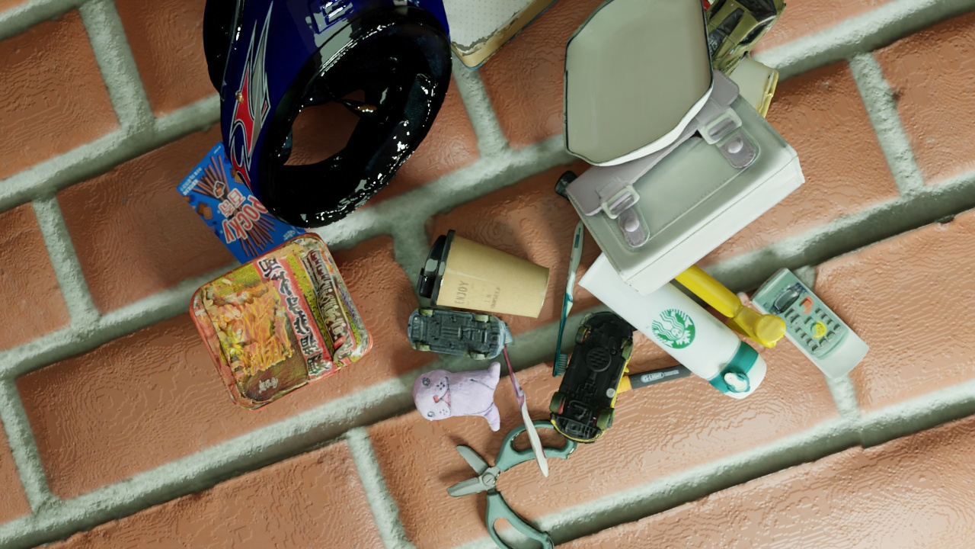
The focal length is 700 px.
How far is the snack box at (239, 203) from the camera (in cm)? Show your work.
Edges: (195, 166), (274, 248)
Physical size across the line of sight ≈ 14.1 cm
Apparent size = sqrt((274 - 195)^2 + (248 - 166)^2) = 114 px
Depth = focal length * physical size / apparent size = 700 * 14.1 / 114 = 86.6 cm
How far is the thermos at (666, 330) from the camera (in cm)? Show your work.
Edges: (594, 261), (758, 386)
Physical size across the line of sight ≈ 23.4 cm
Apparent size = sqrt((758 - 594)^2 + (386 - 261)^2) = 206 px
Depth = focal length * physical size / apparent size = 700 * 23.4 / 206 = 79.5 cm
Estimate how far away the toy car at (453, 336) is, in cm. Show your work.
Edges: (407, 328), (512, 340)
Physical size across the line of sight ≈ 12.7 cm
Apparent size = sqrt((512 - 407)^2 + (340 - 328)^2) = 106 px
Depth = focal length * physical size / apparent size = 700 * 12.7 / 106 = 83.9 cm
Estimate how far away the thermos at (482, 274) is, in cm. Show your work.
Edges: (425, 261), (542, 308)
Physical size across the line of sight ≈ 14.6 cm
Apparent size = sqrt((542 - 425)^2 + (308 - 261)^2) = 126 px
Depth = focal length * physical size / apparent size = 700 * 14.6 / 126 = 81.1 cm
